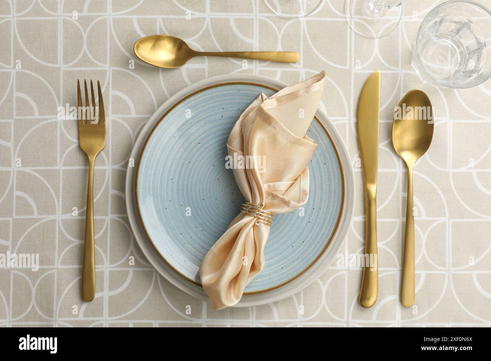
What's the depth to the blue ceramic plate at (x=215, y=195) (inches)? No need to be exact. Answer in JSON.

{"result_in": 17}

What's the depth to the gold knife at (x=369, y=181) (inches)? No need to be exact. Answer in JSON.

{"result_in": 17}

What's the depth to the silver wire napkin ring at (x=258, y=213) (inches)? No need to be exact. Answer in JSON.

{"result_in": 16}

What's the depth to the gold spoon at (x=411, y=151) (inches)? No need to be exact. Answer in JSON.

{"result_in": 17}

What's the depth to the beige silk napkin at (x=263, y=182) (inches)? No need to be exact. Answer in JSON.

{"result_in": 16}

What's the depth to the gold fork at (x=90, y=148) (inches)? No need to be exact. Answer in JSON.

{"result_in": 17}

